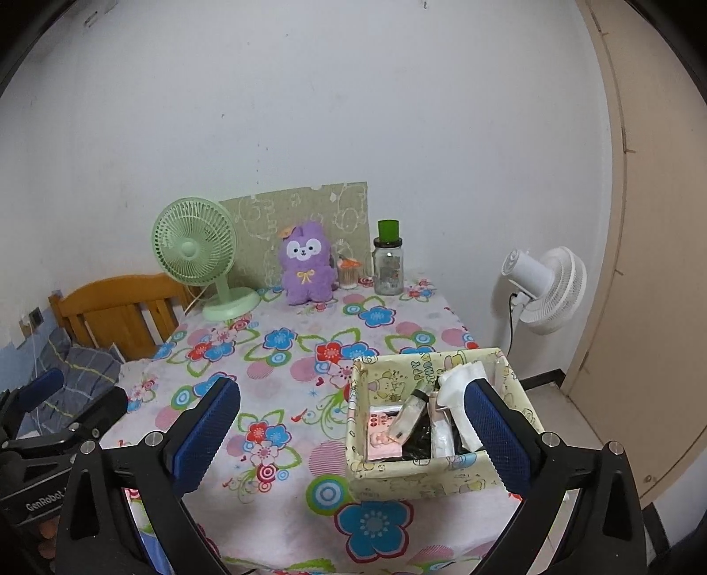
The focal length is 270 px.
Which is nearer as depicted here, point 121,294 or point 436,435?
point 436,435

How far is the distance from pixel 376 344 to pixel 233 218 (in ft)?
1.79

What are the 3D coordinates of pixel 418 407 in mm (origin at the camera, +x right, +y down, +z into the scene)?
(73, 114, 276)

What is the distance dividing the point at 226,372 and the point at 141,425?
20.2 cm

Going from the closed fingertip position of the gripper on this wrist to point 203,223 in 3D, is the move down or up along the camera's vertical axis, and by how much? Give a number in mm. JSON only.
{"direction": "up", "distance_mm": 205}

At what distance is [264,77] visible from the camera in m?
0.53

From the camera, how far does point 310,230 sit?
0.71m

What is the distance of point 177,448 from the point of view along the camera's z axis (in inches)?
2.46

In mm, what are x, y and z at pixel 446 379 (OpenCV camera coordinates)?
(97, 77, 258)

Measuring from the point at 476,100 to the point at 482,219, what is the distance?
0.39m

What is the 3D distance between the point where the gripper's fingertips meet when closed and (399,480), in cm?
14.8

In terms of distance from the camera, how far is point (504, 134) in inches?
24.71

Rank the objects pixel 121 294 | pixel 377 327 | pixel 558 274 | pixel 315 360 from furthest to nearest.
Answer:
1. pixel 121 294
2. pixel 558 274
3. pixel 377 327
4. pixel 315 360

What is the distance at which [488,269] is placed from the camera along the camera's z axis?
83.5 centimetres

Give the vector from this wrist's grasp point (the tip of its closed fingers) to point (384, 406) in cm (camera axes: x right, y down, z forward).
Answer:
(4.5, 10.7, 22.8)

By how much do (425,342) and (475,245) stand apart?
1.523 ft

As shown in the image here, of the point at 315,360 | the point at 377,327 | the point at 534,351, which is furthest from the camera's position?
the point at 534,351

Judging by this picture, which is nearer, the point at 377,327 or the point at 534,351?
the point at 377,327

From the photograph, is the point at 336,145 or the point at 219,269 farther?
the point at 336,145

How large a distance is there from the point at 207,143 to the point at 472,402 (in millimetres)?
837

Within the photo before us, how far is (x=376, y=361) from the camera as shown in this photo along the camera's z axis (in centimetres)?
32.9

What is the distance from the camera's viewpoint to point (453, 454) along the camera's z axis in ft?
0.79

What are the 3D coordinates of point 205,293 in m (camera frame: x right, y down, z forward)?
(-0.480, -0.031, 0.806)

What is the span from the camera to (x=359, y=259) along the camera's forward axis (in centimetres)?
79.7

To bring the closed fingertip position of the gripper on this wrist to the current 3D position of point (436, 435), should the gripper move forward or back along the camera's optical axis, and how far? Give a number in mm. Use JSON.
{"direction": "forward", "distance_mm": 126}

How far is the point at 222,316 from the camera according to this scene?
651mm

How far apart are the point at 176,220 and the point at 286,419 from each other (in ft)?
1.51
